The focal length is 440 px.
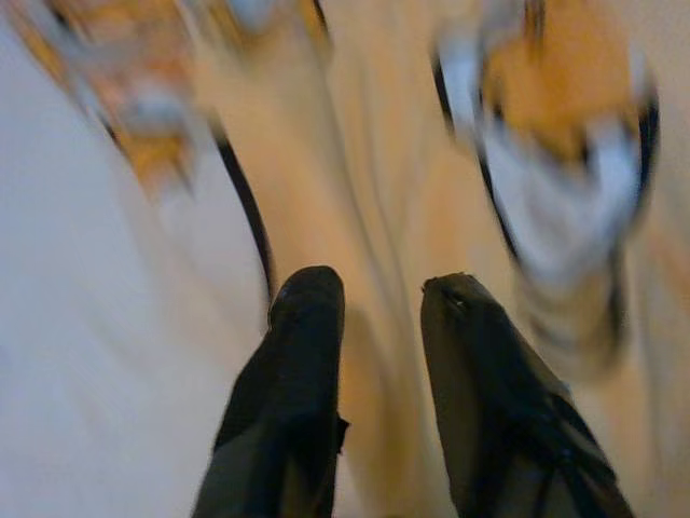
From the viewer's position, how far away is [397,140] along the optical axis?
0.731ft

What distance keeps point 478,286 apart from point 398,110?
0.17m

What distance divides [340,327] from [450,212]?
5.05 inches

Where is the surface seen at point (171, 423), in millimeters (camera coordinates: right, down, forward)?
(-67, 62, 166)

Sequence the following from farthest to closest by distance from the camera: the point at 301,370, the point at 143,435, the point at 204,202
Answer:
the point at 204,202
the point at 143,435
the point at 301,370

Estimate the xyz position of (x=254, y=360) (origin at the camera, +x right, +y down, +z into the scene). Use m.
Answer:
(-0.014, 0.015, 0.067)

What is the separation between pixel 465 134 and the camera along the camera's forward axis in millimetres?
215

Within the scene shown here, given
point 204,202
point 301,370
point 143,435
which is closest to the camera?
point 301,370

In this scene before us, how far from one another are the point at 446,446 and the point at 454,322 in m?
0.02

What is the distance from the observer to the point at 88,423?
0.17 m

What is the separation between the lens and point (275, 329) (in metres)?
0.07

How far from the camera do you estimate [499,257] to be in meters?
0.18

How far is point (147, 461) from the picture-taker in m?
0.16

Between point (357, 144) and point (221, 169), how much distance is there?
73mm

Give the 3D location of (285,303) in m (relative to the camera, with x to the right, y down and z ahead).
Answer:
(-0.011, 0.008, 0.080)

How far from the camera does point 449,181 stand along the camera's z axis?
0.665 feet

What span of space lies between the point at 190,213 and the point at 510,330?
184mm

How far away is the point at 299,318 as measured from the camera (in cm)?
7.4

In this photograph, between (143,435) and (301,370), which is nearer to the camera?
(301,370)

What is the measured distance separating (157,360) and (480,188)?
0.16m

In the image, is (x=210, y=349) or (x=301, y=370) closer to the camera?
(x=301, y=370)

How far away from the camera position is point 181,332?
0.611ft

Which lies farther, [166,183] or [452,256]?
[166,183]
